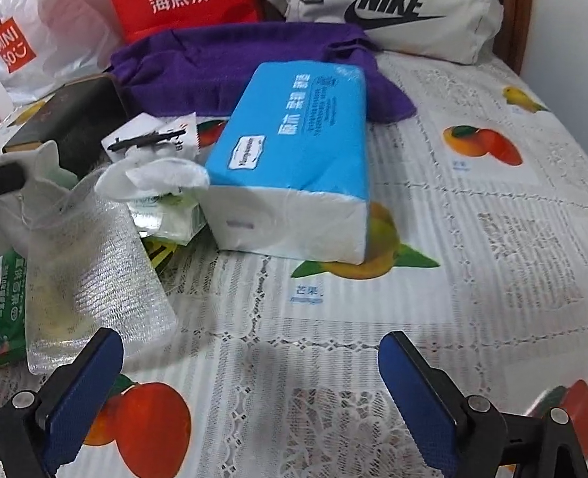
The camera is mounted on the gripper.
Compare pixel (142,476) with pixel (183,347): which one is closer to the camera? -> pixel (142,476)
Compare pixel (523,224) with pixel (334,155): which one is closer to the camera? -> pixel (334,155)
Compare pixel (426,210) with pixel (303,361): which one is closer to the camera? -> pixel (303,361)
Could you check if pixel (0,203) is closer to the camera than 10 centimetres? -> no
How far is pixel (303,361) away from pixel (334,155)? Report lengths in centimeters. Roughly is fine. Say it as you would aloud. -> ten centimetres
